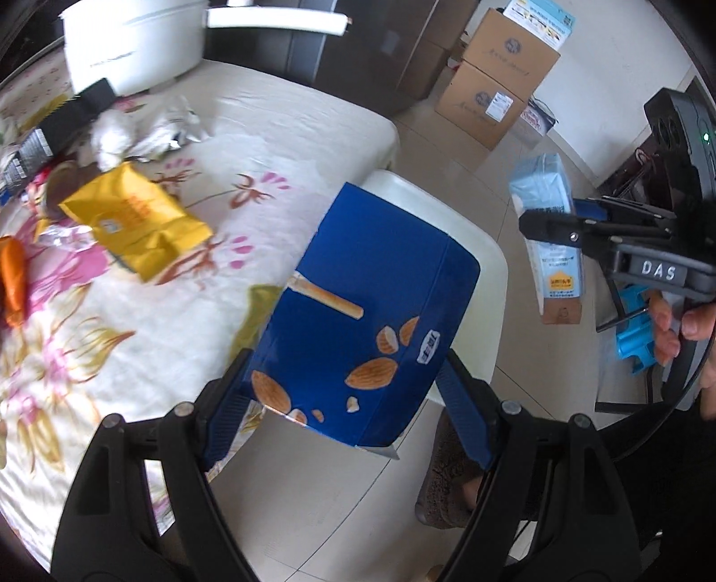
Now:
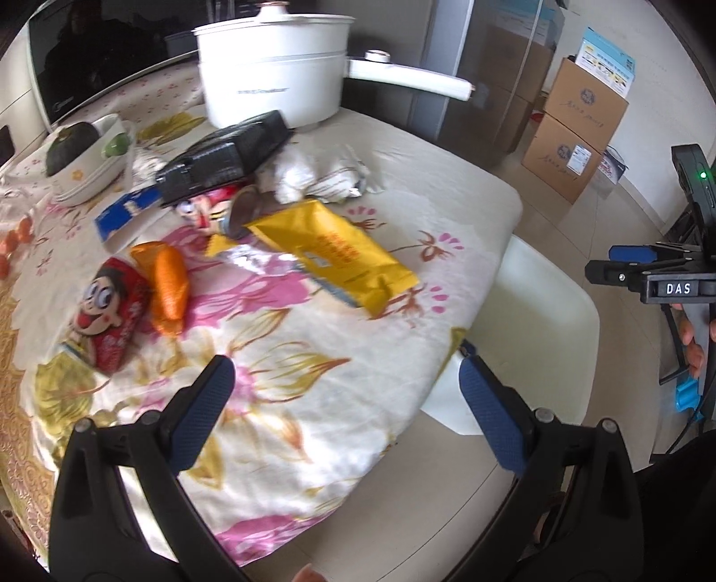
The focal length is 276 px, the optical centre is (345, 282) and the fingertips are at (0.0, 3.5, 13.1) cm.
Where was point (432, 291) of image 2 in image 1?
[233, 243]
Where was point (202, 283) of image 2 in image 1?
[35, 269]
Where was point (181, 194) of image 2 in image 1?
[18, 185]
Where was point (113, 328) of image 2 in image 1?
out of view
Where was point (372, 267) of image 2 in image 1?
[160, 224]
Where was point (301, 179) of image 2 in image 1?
[117, 143]
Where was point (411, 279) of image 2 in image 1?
[202, 231]
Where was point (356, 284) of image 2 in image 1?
[137, 246]
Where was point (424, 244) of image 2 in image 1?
[239, 188]
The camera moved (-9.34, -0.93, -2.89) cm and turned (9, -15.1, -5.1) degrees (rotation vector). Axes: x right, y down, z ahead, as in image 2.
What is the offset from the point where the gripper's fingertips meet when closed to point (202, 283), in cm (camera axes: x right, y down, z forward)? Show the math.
In image 1: (35, 269)
Lens distortion: too large to triangulate
Depth: about 20.0 cm
Right of the camera: about -11.5 cm
Down from the camera: about 0.1 cm
From the fingertips = (right, down, depth) - fingertips = (-11.5, 0.1, 20.0) - (0.0, 3.5, 13.1) = (-11.5, -3.4, 6.9) cm
Between the fingers? no
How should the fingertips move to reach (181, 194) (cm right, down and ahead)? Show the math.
In image 1: (18, 185)
Lens distortion: too large to triangulate
Depth: about 19.3 cm
Right of the camera: about -13.8 cm
Down from the camera: about -7.4 cm
From the fingertips = (right, down, depth) - fingertips = (-13.8, -7.4, 19.3) - (0.0, 3.5, 13.1) = (-13.8, -10.9, 6.2) cm
Between the fingers? no
